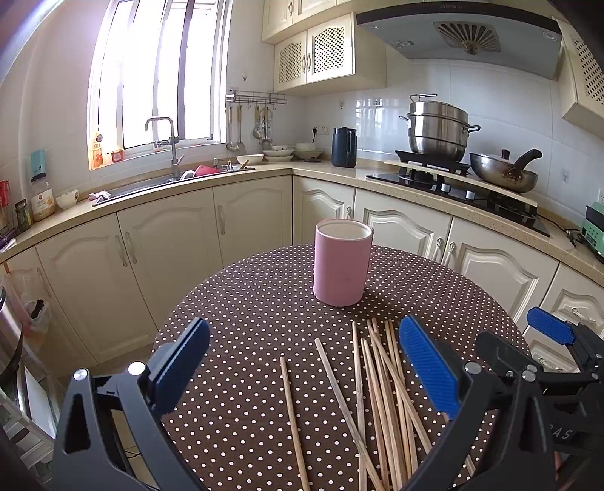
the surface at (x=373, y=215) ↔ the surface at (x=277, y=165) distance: 63.9 cm.
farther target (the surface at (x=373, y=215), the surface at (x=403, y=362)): The surface at (x=373, y=215).
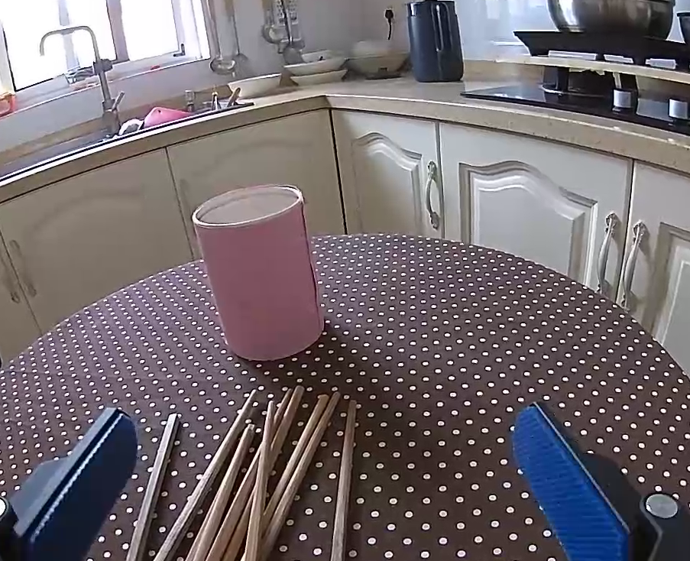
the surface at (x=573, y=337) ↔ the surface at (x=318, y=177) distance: 99.3 cm.
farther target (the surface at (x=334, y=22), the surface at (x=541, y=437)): The surface at (x=334, y=22).
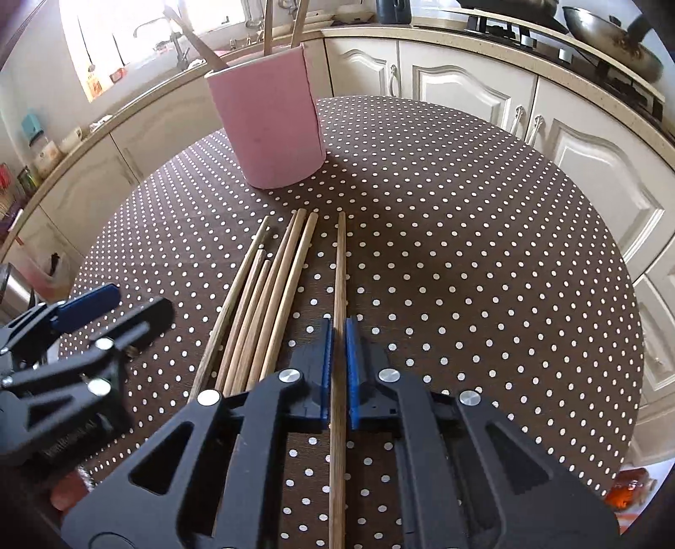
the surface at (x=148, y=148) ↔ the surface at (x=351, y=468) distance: 102.9 cm.
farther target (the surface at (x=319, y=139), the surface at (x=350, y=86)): The surface at (x=350, y=86).
